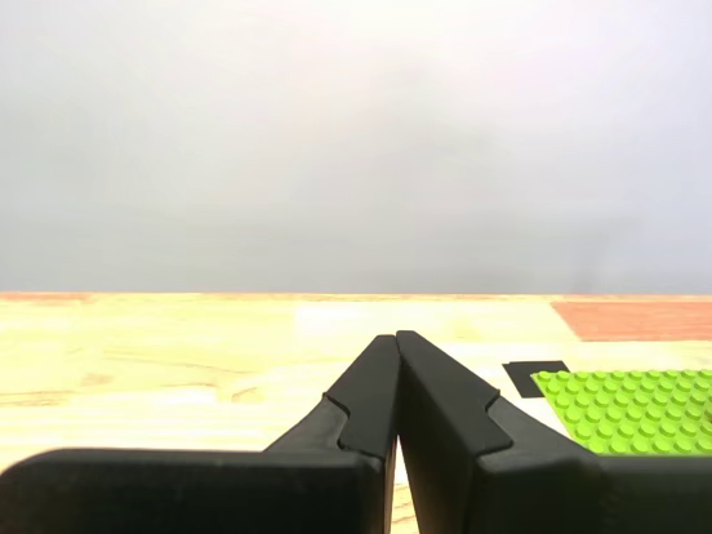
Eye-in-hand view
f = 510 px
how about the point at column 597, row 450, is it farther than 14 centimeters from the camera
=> Yes
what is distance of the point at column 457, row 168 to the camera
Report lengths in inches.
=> 40.3 inches
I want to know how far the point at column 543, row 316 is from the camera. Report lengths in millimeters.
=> 511 millimeters
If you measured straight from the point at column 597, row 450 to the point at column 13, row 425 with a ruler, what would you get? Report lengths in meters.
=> 0.391 meters
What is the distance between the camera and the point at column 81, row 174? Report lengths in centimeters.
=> 94.4 centimeters
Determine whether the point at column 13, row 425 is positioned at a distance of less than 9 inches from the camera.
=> No
